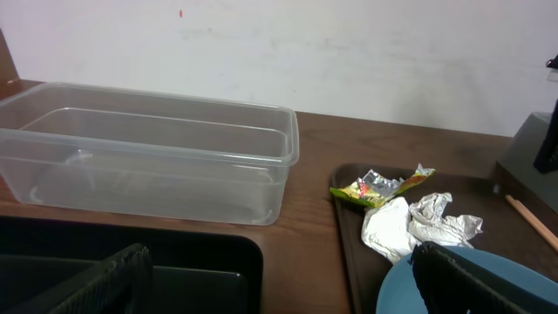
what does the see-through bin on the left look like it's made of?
it looks like it's made of clear plastic.

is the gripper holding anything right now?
nothing that i can see

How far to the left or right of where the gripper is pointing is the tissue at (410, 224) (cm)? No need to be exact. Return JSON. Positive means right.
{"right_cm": 15}

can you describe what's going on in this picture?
a brown table against a pale wall has an empty see-through bin on the left and a black tray or bin in front of it. on the right there's a dark tray with crumpled white tissues, a shiny yellow-green wrapper and a round blue item. dark gripper fingers poke in near the bottom.

